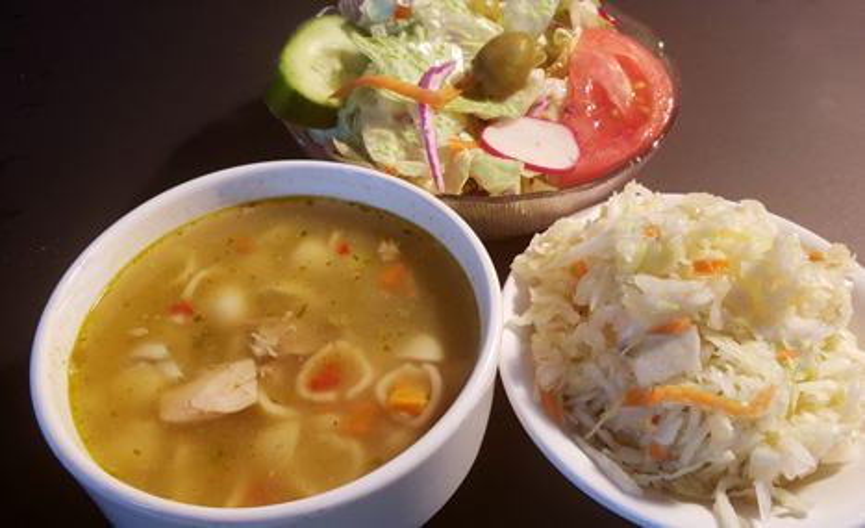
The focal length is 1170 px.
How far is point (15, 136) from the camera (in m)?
0.407
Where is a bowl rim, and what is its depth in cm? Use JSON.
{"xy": [315, 501], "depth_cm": 24.9}
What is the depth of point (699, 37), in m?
0.441
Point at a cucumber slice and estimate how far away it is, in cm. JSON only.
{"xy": [315, 73], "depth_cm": 38.2}
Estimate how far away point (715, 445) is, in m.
0.290
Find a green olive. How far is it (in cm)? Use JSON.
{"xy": [504, 63], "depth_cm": 37.2}
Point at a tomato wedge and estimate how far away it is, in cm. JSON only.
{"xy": [614, 102], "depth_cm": 37.5}
